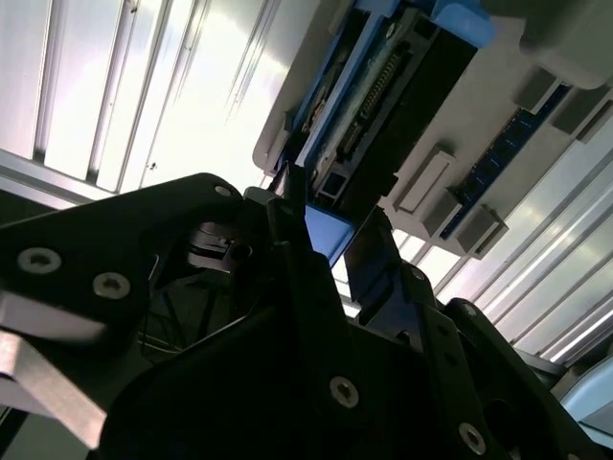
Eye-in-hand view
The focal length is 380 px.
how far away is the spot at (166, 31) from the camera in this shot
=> 24.6 cm.
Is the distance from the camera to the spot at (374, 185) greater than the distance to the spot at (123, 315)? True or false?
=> True.
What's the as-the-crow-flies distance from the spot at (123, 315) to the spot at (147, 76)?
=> 24.3 cm.
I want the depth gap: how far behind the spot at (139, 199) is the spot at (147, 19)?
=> 15.0 cm.
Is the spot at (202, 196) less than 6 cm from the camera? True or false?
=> False.
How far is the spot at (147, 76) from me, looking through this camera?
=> 26.1 cm.
